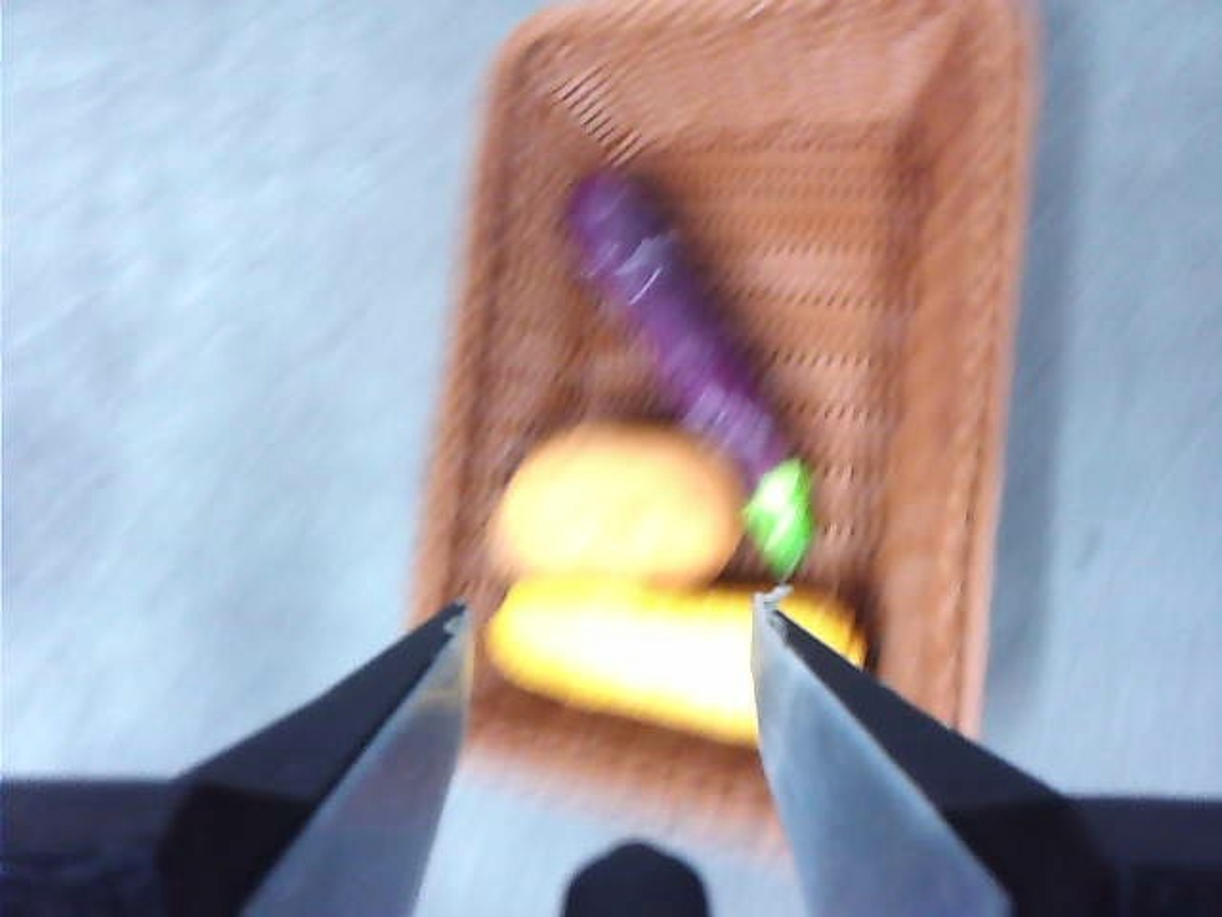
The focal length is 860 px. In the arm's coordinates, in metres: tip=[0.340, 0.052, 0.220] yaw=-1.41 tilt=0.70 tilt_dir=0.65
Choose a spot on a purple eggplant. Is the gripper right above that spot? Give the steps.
Purple eggplant: at (678, 344)
Going straight down, the gripper lands at: (822, 646)
Error right in the picture ≈ -0.036 m
Error up in the picture ≈ 0.101 m
Picture right, in the arm's axes = (cos(yaw), sin(yaw)) = (cos(-1.41), sin(-1.41)) = (0.160, -0.987)
Picture up, in the arm's axes = (-sin(yaw), cos(yaw)) = (0.987, 0.160)
Move = error right × picture right + error up × picture up = -0.036 × (0.160, -0.987) + 0.101 × (0.987, 0.160) = (0.094, 0.052) m
Target = tip + move = (0.340, 0.052) + (0.094, 0.052) = (0.434, 0.104) m
Distance to move = √(0.094² + 0.052²) = 0.107 m
Lined up (within 0.02 m)? 0.107 ≥ 0.02, so no
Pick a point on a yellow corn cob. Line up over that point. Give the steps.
Yellow corn cob: at (659, 660)
Going straight down, the gripper lands at: (822, 646)
Error right in the picture ≈ -0.048 m
Error up in the picture ≈ -0.006 m
Picture right, in the arm's axes = (cos(yaw), sin(yaw)) = (cos(-1.41), sin(-1.41)) = (0.160, -0.987)
Picture up, in the arm's axes = (-sin(yaw), cos(yaw)) = (0.987, 0.160)
Move = error right × picture right + error up × picture up = -0.048 × (0.160, -0.987) + (-0.006) × (0.987, 0.160) = (-0.014, 0.046) m
Target = tip + move = (0.340, 0.052) + (-0.014, 0.046) = (0.326, 0.098) m
Distance to move = √((-0.014)² + 0.046²) = 0.048 m
Lined up before moving (within 0.02 m)? 0.048 ≥ 0.02, so no
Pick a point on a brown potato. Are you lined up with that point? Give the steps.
Brown potato: at (615, 505)
Going straight down, the gripper lands at: (822, 646)
Error right in the picture ≈ -0.055 m
Error up in the picture ≈ 0.043 m
Picture right, in the arm's axes = (cos(yaw), sin(yaw)) = (cos(-1.41), sin(-1.41)) = (0.160, -0.987)
Picture up, in the arm's axes = (-sin(yaw), cos(yaw)) = (0.987, 0.160)
Move = error right × picture right + error up × picture up = -0.055 × (0.160, -0.987) + 0.043 × (0.987, 0.160) = (0.034, 0.061) m
Target = tip + move = (0.340, 0.052) + (0.034, 0.061) = (0.374, 0.113) m
Distance to move = √(0.034² + 0.061²) = 0.070 m
Lined up (within 0.02 m)? 0.070 ≥ 0.02, so no
